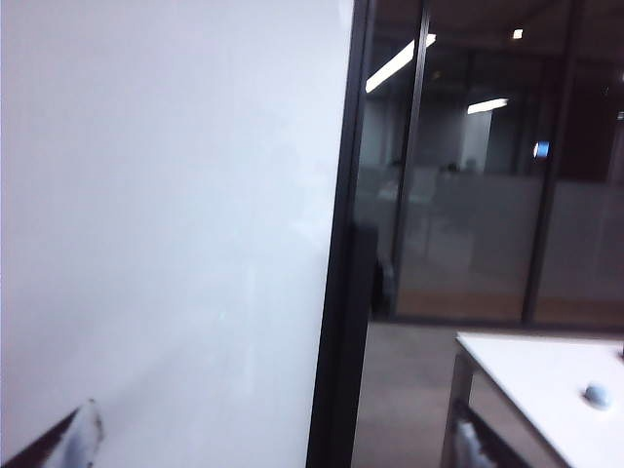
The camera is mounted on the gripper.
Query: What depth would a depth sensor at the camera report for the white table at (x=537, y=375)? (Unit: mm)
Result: 1032
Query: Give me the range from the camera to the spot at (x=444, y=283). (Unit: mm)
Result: 3177
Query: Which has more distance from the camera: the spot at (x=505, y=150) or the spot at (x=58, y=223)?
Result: spot at (x=505, y=150)
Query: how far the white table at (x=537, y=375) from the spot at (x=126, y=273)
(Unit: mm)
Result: 995
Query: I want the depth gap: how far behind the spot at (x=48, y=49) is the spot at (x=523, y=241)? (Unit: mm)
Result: 2836
